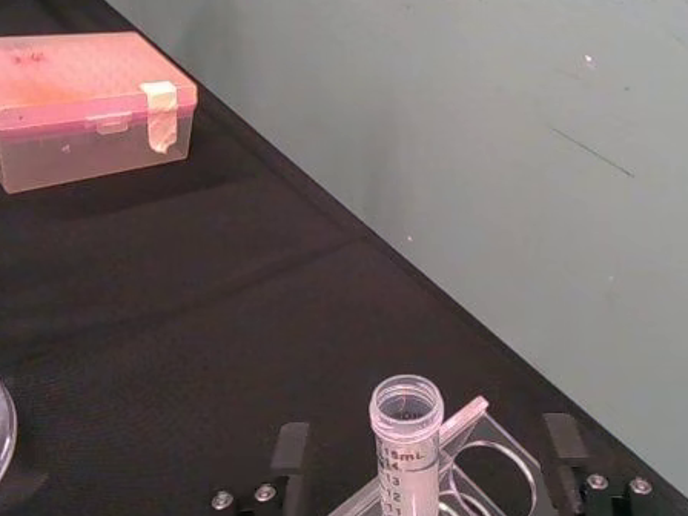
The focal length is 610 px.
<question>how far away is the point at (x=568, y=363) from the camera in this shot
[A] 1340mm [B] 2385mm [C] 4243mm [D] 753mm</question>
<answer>D</answer>
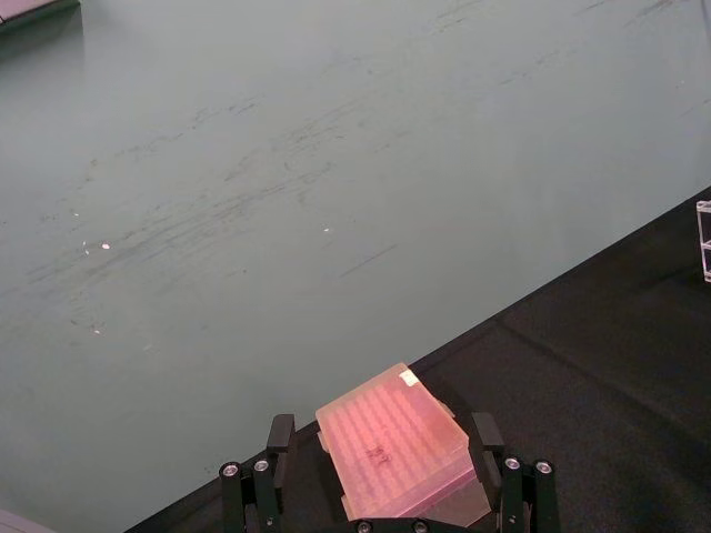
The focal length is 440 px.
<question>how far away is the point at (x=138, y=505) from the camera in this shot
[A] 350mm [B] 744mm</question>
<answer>B</answer>
